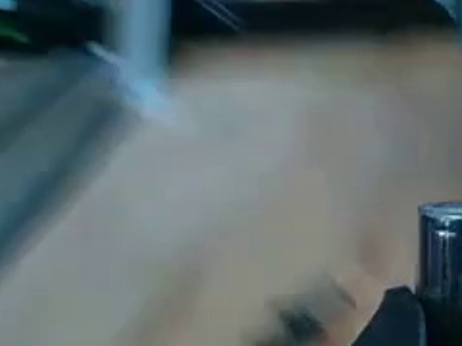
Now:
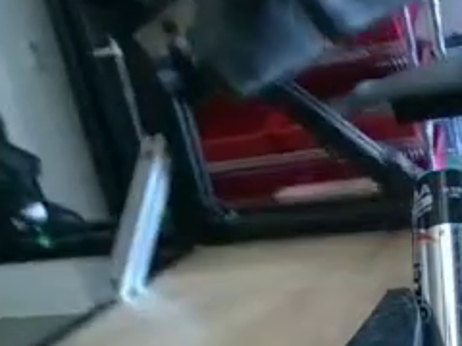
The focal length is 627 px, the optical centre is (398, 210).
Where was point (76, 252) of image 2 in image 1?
[53, 43]
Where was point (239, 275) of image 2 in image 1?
[252, 86]
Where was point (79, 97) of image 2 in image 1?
out of view
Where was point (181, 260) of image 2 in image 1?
[177, 62]
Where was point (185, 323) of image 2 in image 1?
[219, 141]
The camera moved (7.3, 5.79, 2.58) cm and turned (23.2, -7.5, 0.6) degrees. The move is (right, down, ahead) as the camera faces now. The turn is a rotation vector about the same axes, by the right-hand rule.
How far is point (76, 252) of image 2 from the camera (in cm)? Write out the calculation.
Match in image 1: (53, 43)
Lens distortion: small
Corrected for the turn = (53, 43) rotated by (-23.2, 7.5, -0.6) degrees = (160, 307)
Parallax in x = 160 - 76 = 84 px
Pixels from centre = 160 - 398 = -238 px
Depth = (focal length * move right - pixels from centre * move ahead) / parallax = (627 * 7.3 - (-238) * 2.58) / 84 = (4577.1 - (-614.04)) / 84 = 5191.14 / 84 = 61.8 cm
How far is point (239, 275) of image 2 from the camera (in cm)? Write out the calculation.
Match in image 1: (252, 86)
Lens distortion: small
Corrected for the turn = (252, 86) rotated by (-23.2, 7.5, -0.6) degrees = (337, 345)
Parallax in x = 337 - 239 = 98 px
Pixels from centre = 337 - 398 = -61 px
Depth = (focal length * move right - pixels from centre * move ahead) / parallax = (627 * 7.3 - (-61) * 2.58) / 98 = (4577.1 - (-157.38)) / 98 = 4734.48 / 98 = 48.3 cm
